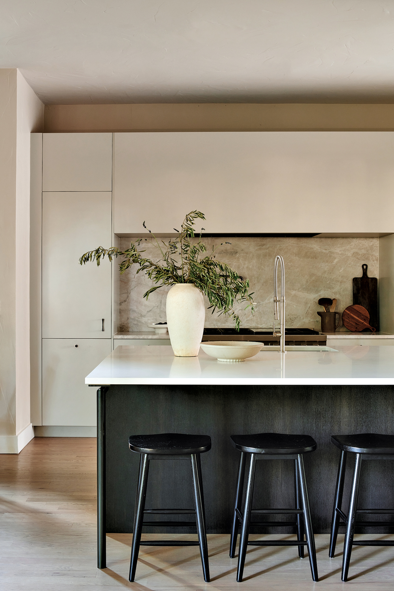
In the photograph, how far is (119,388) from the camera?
2385 mm

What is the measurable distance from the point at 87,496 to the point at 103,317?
1602 mm

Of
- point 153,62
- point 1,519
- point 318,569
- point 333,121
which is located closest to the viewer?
point 318,569

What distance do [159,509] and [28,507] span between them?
0.99 metres

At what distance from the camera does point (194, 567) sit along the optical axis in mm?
2127

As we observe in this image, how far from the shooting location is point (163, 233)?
421cm

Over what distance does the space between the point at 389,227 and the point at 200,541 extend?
3.11 m

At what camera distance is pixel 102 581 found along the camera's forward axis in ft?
6.58

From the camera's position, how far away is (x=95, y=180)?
411cm

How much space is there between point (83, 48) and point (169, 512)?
3.07 metres

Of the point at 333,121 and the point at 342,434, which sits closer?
the point at 342,434

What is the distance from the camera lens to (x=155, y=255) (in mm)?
4609

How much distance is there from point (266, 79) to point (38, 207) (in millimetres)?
2178

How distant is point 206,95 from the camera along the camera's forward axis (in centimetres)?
428

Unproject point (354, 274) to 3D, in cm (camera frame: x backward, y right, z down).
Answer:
(-454, 149, -20)

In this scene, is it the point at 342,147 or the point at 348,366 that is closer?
the point at 348,366

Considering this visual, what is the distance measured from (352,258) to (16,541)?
356 cm

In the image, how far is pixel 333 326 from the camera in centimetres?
437

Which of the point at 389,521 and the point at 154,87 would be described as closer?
the point at 389,521

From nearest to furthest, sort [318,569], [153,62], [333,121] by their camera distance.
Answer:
[318,569]
[153,62]
[333,121]

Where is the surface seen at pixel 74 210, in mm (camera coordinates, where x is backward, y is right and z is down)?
(-4117, -1049, -722)

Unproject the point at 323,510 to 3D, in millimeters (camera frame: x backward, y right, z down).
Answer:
(-2400, 629, 1071)

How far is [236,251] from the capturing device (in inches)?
180
